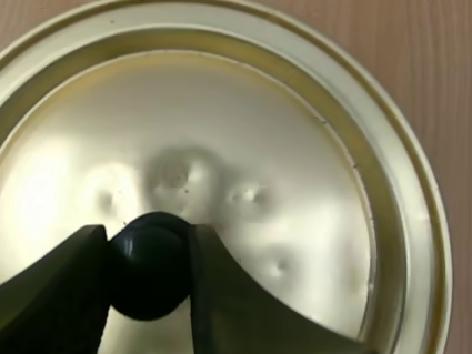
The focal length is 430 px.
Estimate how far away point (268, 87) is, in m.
0.16
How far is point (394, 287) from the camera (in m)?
0.14
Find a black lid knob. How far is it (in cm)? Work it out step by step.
Pixel: (149, 265)
Endpoints: (149, 213), (149, 320)
Size in pixels = 320 - 213 = 107 px
Real size ≈ 2.9 cm
Depth = focal length * real size / size in pixels = 430 * 2.9 / 107 = 11.7 cm
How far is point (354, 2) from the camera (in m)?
0.23
